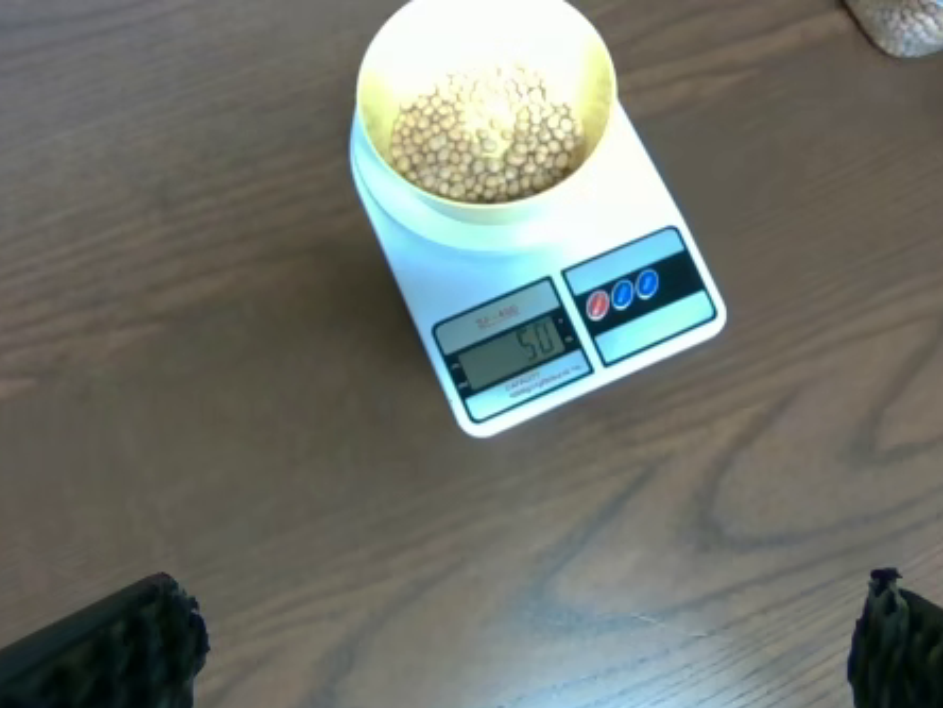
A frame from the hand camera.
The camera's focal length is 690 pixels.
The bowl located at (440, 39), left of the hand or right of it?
Left.

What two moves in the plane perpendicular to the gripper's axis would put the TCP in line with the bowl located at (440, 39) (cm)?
4.7 centimetres to the left, 7.5 centimetres up.

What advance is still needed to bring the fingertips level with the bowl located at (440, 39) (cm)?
About 31.3 centimetres.

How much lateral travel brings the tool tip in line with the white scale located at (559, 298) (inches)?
0.5 inches to the right.

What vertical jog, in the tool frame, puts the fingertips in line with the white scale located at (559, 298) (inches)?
1.8 inches down.

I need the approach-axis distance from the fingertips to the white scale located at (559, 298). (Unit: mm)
About 268 millimetres.

